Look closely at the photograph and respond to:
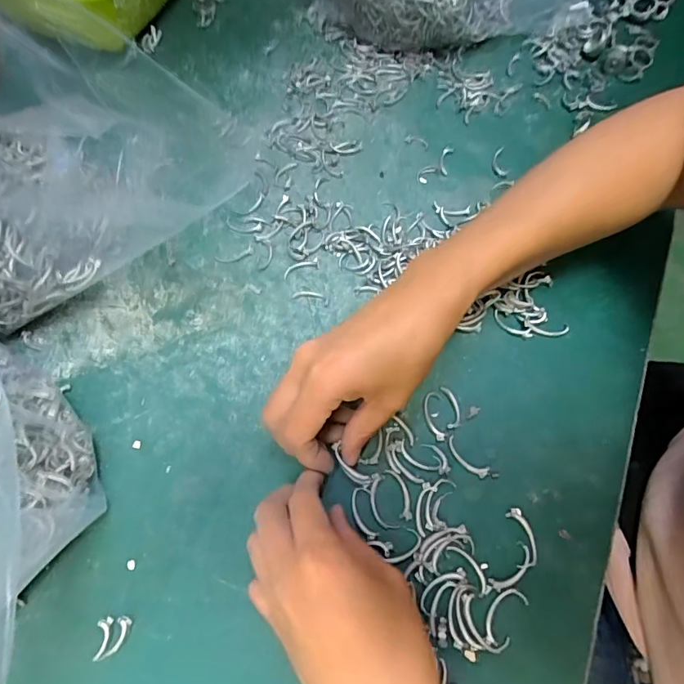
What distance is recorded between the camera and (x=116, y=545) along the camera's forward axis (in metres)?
0.282

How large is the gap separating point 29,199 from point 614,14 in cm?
59.5

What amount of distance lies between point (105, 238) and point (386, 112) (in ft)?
0.918

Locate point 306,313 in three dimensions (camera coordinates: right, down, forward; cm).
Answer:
(-2.7, -2.2, 35.3)

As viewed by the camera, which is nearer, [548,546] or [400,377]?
[400,377]

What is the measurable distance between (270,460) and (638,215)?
281 millimetres

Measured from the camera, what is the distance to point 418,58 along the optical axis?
1.560 ft

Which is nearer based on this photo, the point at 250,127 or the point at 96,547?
the point at 96,547

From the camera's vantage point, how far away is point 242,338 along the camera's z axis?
1.131 feet

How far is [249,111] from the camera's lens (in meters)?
0.457

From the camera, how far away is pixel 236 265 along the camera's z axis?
375mm

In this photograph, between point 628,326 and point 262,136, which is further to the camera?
point 262,136

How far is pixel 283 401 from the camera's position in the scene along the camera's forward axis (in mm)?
260

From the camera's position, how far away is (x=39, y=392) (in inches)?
11.75

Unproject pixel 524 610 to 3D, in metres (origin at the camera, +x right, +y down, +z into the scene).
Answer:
(0.100, 0.147, 0.257)

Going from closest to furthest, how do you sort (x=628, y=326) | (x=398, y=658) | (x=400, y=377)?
(x=398, y=658) → (x=400, y=377) → (x=628, y=326)

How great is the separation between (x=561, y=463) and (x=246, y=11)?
581 mm

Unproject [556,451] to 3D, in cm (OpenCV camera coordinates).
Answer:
(13.6, 6.9, 29.7)

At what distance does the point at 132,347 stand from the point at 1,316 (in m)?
0.089

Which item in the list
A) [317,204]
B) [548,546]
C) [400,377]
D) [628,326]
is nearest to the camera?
[400,377]

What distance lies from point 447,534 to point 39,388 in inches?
10.65

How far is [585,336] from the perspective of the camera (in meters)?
0.330

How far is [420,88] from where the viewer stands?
0.463 meters
